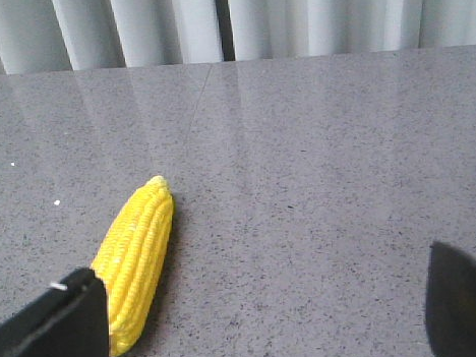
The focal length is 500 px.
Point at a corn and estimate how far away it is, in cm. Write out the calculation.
Position in the image: (128, 260)
Edge pixels: (98, 255), (160, 273)
Size in pixels = sqrt((160 - 98)^2 + (273 - 255)^2) = 65 px
Real size ≈ 4.8 cm
Distance from the camera = focal length * real size / size in pixels = 500 * 4.8 / 65 = 36.9 cm
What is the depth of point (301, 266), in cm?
39.8
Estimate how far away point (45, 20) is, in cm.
77.7
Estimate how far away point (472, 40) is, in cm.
73.5
